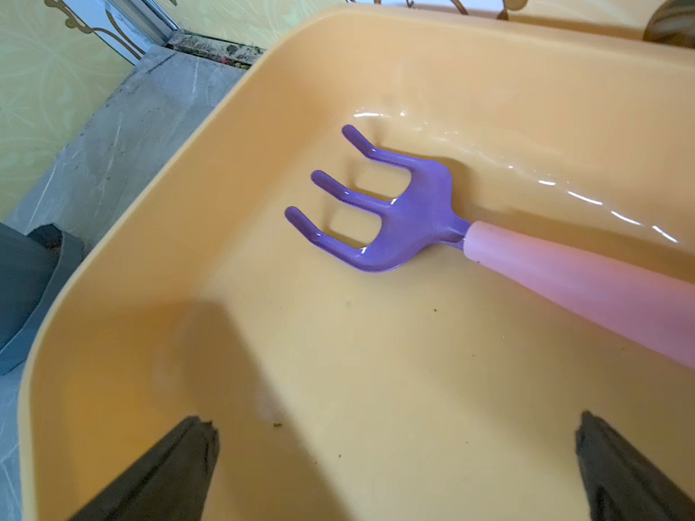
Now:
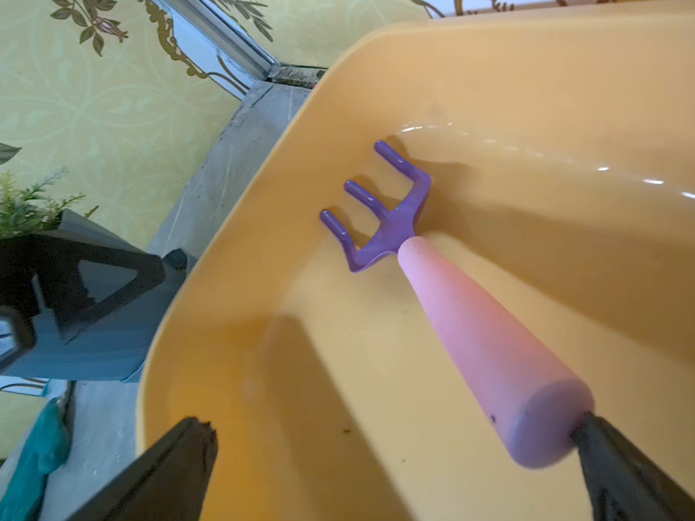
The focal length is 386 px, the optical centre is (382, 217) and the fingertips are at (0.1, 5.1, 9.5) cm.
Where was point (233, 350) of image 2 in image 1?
[144, 337]
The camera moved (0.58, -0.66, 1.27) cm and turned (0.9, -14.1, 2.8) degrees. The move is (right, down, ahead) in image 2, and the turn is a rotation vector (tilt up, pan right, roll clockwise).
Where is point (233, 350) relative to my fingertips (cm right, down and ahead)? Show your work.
Match in image 1: (144, 337)
Lens distortion: small, but non-square pixels can throw off triangulation
Depth by eye ~ 25.0 cm
Right of the camera ~ -9.6 cm
Down from the camera ~ 8.1 cm
Offset = (right, down, depth) - fingertips = (-9.6, 8.1, 25.0) - (0.1, 5.1, 9.5) = (-9.7, 3.0, 15.5) cm
If I closed now, would that point be between the fingertips? no
